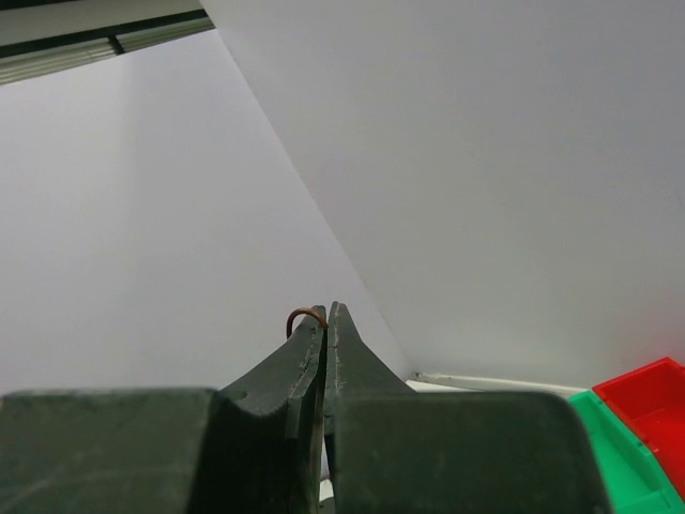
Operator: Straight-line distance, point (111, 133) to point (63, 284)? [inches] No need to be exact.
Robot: 11 inches
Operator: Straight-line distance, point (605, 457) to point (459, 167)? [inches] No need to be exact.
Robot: 19 inches
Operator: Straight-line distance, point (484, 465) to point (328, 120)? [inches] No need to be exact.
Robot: 33 inches
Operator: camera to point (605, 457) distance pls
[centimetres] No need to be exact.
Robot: 61 centimetres or so.
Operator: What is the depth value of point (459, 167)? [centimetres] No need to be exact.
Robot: 69 centimetres.
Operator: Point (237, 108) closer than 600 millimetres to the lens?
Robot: No
